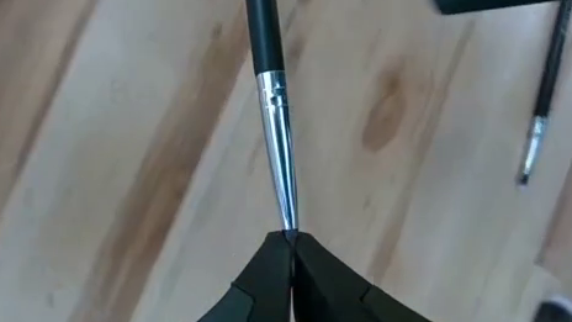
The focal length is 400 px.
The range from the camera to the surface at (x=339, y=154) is one hundred fifty-four millimetres.
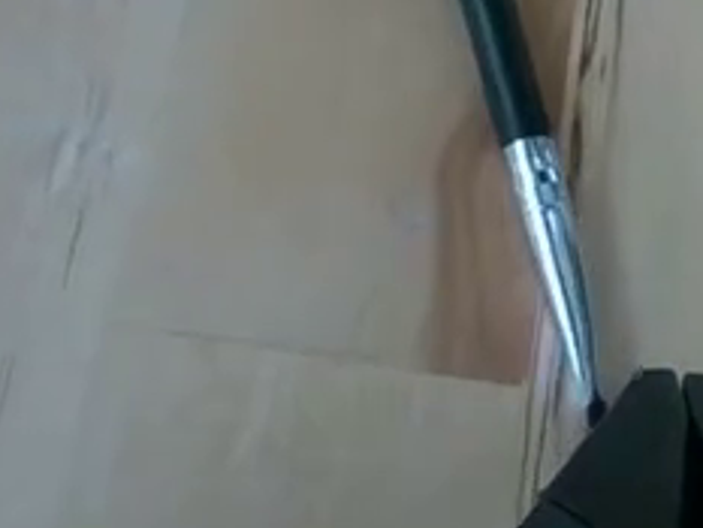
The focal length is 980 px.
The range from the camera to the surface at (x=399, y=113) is one hundred five millimetres.
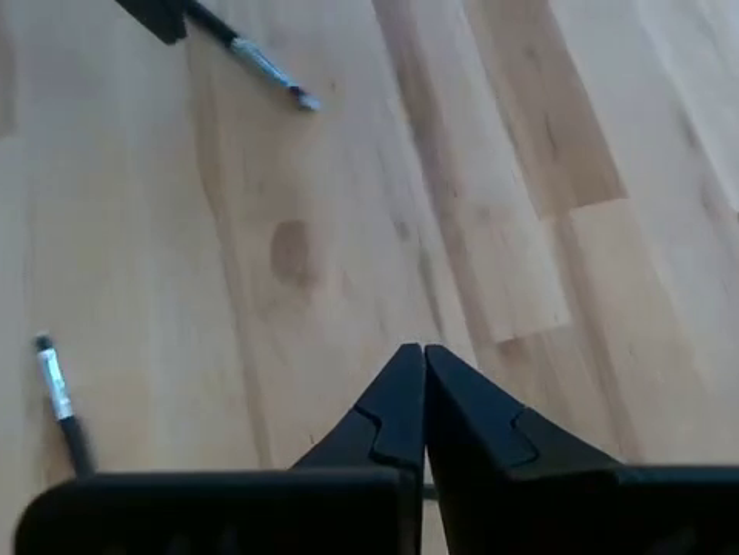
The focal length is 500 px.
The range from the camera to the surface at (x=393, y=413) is seventy-two millimetres.
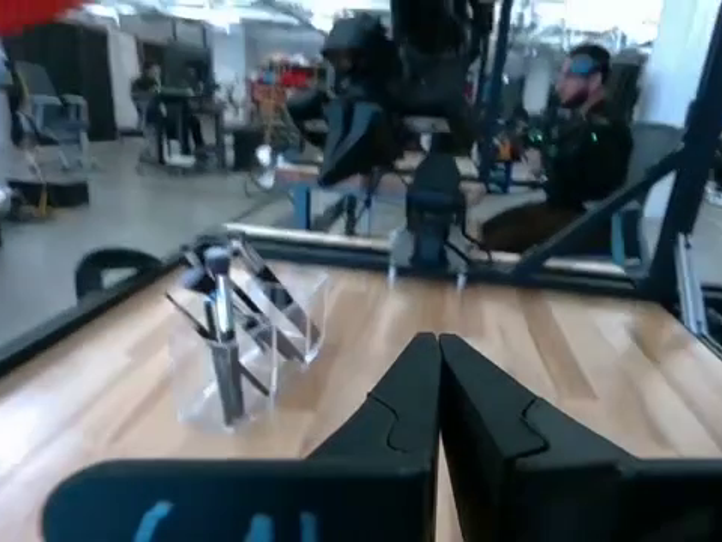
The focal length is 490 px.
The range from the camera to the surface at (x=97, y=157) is four thousand eight hundred eighty-four millimetres.
